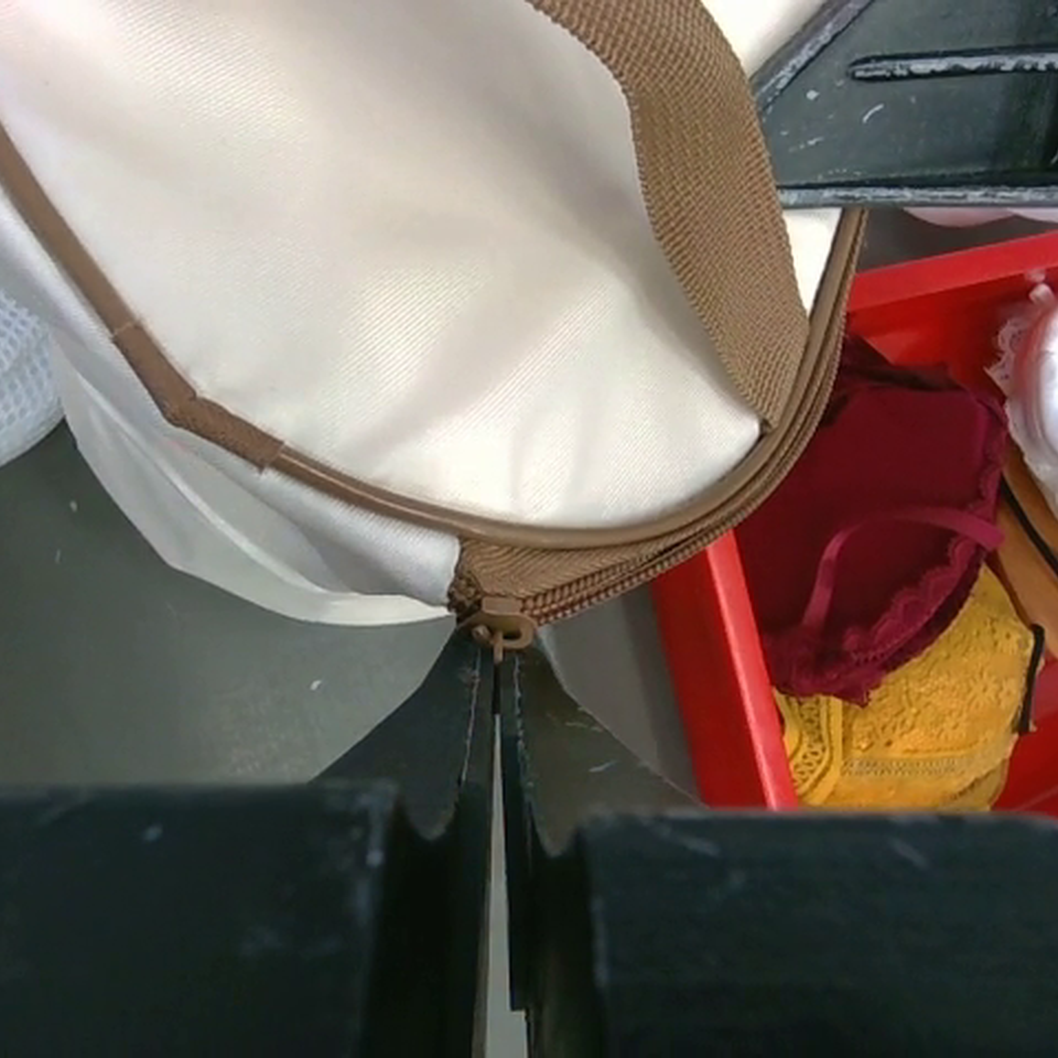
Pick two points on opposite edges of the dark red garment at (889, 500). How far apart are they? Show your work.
Physical size ≈ 13.0 cm
Edges: (780, 689), (957, 384)
Size in the image = √((957 − 780)² + (689 − 384)²) = 353 px
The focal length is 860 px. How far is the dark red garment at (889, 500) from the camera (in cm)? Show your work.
Distance from the camera = focal length × physical size ÷ size in the image = 860 × 13.0 ÷ 353 = 31.7 cm
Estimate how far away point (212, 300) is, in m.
0.121
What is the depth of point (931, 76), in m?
0.156
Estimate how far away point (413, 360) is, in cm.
12.8
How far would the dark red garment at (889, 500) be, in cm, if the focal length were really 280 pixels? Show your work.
Distance from the camera = focal length × physical size ÷ size in the image = 280 × 13.0 ÷ 353 = 10.3 cm
